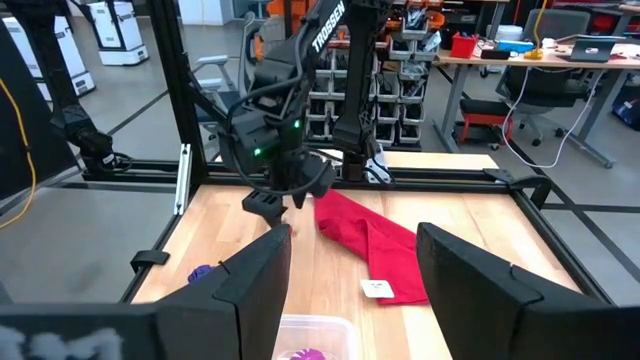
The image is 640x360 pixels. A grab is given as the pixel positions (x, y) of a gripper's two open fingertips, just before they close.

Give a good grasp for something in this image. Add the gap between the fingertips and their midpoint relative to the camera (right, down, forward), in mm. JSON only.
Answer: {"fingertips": [[370, 277], [382, 306]], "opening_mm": 56, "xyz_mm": [87, 176, 514]}

